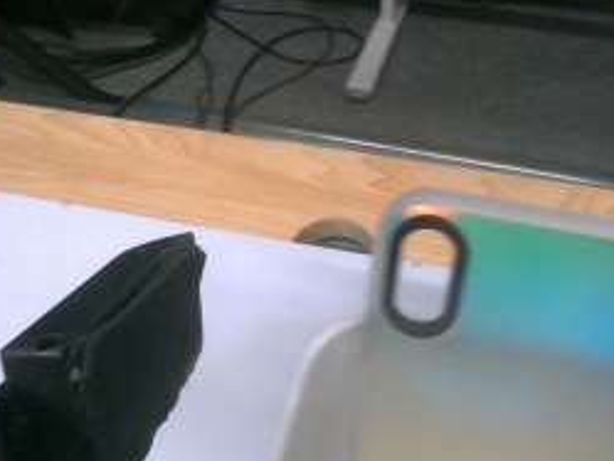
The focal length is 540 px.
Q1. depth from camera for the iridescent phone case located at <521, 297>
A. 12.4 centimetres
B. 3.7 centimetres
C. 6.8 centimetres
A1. A

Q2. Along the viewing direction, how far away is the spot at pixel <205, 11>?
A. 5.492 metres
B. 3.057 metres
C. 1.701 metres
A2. C

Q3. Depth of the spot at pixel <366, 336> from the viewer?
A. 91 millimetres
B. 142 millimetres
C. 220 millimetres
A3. B

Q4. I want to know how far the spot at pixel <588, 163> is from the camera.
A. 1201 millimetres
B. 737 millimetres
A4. A

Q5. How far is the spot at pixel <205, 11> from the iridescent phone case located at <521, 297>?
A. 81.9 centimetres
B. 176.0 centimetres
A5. B

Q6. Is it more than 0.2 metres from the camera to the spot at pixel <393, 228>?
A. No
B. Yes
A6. A

